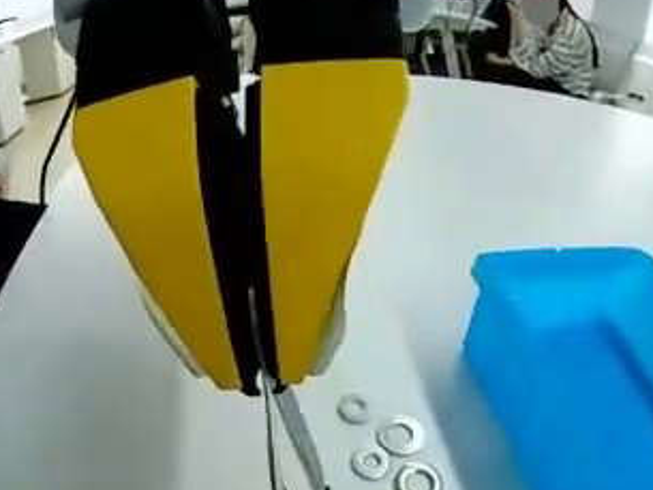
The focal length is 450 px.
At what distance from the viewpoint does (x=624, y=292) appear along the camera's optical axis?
21.8 centimetres

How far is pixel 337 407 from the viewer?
186mm

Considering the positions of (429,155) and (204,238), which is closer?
(204,238)

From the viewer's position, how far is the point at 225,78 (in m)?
0.07

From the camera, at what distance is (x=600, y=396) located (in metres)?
0.19

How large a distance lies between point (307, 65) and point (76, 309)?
0.23 metres

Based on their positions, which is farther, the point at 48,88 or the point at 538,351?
the point at 48,88

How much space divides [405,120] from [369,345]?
347 mm

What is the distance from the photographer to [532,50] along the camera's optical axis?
6.038ft

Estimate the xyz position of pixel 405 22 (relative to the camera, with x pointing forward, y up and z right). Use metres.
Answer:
(0.068, 0.037, 0.013)

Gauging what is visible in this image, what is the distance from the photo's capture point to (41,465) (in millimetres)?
149

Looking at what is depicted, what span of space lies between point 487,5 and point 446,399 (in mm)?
2231

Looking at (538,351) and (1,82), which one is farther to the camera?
(1,82)

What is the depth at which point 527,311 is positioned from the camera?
21.3 centimetres

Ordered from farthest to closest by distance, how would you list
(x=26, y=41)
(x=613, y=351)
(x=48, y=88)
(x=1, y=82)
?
(x=48, y=88), (x=26, y=41), (x=1, y=82), (x=613, y=351)

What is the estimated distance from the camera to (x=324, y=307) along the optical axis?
0.06 meters

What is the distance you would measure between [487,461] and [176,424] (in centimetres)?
13.3

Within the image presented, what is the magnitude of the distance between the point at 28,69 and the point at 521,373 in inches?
165.56

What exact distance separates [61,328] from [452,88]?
611 mm

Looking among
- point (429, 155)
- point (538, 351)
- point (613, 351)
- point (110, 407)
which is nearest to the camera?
point (538, 351)

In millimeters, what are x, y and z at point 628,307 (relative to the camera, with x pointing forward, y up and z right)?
(218, -29, 174)

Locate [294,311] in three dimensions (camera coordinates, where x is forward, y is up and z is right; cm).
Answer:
(6.3, -0.9, -0.5)

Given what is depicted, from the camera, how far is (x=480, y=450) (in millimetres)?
168
